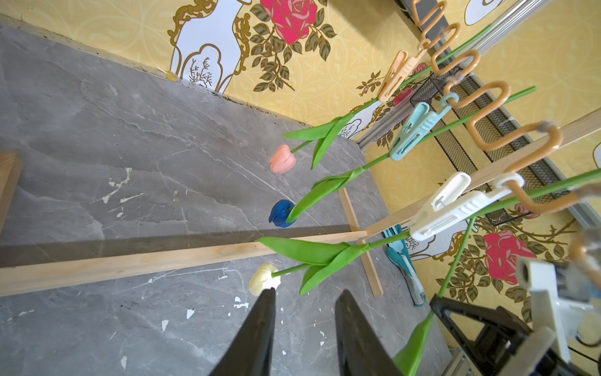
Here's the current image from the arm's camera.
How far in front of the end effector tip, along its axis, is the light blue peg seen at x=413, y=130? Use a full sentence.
Moving straight along its axis, the tool tip reaches the level of the light blue peg seen at x=413, y=130 after 13.9 centimetres.
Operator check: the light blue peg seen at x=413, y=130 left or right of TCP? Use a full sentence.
To bring the tool in line with the light blue peg seen at x=413, y=130, nudge it right.
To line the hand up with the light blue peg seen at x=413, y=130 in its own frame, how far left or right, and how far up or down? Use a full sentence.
The alignment correction needed for the light blue peg seen at x=413, y=130 in the tool frame is 10.8 centimetres right and 3.8 centimetres up.
